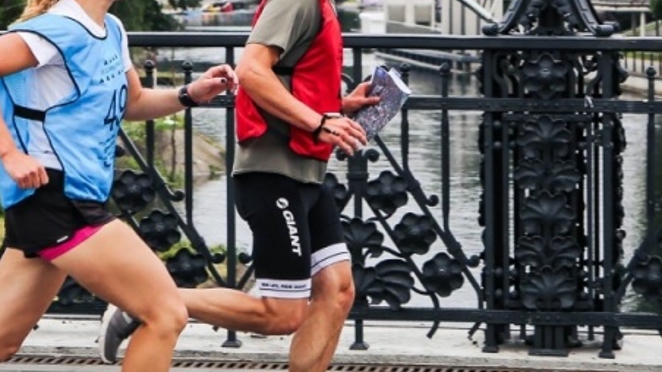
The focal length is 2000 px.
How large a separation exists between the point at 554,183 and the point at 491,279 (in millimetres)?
487

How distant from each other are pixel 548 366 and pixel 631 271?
51 cm

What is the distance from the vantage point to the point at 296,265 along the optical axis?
6.12 meters

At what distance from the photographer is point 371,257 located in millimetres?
8242

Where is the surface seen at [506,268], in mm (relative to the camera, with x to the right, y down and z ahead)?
(712, 337, 8131)

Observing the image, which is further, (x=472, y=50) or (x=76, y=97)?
(x=472, y=50)

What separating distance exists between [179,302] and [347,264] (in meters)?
0.97

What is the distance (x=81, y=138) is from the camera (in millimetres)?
5418

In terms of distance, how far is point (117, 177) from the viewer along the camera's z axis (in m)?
8.38

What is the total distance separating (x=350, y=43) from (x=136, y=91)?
7.52ft

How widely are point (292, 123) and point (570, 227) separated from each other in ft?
7.79

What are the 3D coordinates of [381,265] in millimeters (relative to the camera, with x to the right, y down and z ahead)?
(207, 326, 8179)

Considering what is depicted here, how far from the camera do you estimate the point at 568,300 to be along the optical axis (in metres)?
8.03

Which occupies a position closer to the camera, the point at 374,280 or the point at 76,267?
the point at 76,267

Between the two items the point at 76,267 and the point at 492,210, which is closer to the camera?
the point at 76,267

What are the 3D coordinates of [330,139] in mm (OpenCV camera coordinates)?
(-2, -137, 5921)

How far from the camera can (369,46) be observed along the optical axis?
800 centimetres

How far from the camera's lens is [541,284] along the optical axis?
8.04 meters

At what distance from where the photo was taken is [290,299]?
6.12m

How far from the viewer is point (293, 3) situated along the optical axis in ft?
19.6

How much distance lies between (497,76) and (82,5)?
290cm
